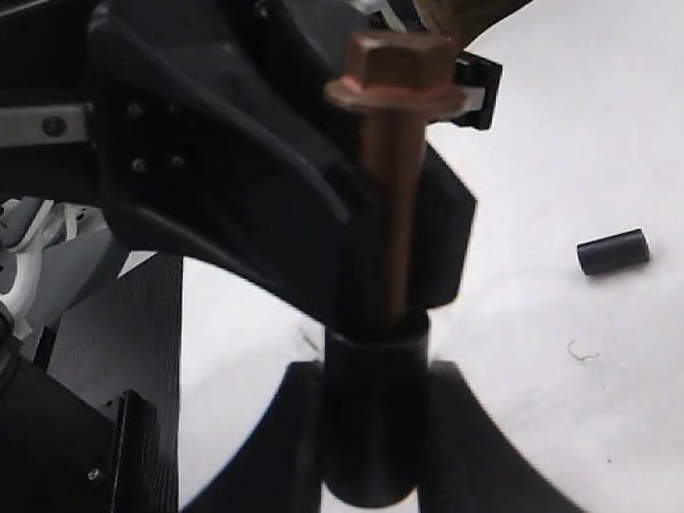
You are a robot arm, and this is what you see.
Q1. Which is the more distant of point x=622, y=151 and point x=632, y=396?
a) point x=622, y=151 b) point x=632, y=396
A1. a

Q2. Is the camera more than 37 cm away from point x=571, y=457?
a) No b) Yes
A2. a

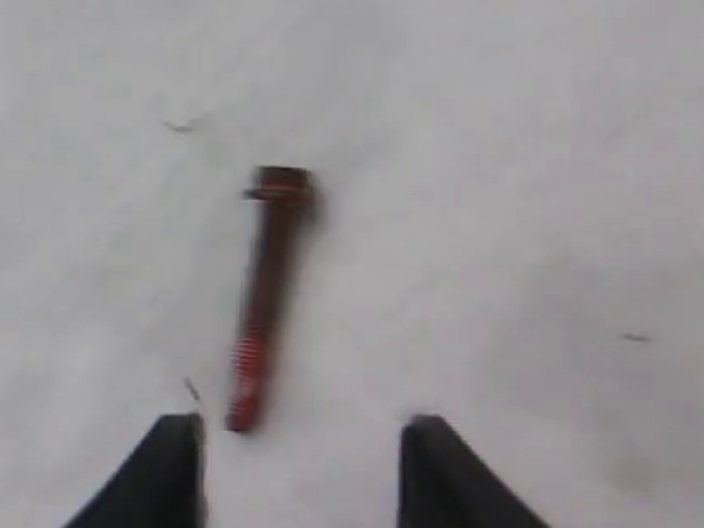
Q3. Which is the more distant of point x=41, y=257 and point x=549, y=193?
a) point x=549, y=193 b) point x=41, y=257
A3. b

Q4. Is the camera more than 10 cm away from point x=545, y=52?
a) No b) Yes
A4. b

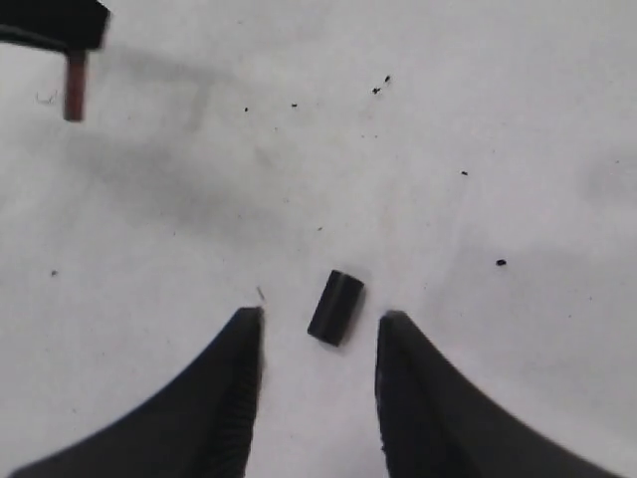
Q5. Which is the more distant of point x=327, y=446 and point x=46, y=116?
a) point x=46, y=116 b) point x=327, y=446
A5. a

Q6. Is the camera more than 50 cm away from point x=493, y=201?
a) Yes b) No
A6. b

